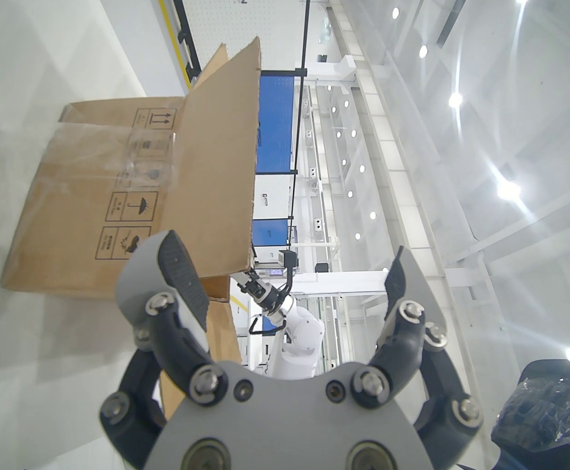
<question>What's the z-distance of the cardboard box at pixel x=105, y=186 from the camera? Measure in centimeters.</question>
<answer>The camera is 24 cm from the cardboard box at pixel x=105, y=186.</answer>
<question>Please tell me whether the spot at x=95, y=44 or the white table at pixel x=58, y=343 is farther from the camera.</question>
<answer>The spot at x=95, y=44 is farther.</answer>
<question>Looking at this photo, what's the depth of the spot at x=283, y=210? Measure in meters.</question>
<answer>Looks like 4.36 m.</answer>
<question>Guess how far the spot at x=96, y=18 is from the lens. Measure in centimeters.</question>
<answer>30 cm from the camera.</answer>
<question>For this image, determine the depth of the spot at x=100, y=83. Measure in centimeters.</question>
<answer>The depth is 32 cm.</answer>
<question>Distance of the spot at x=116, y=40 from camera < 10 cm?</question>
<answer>Nope</answer>
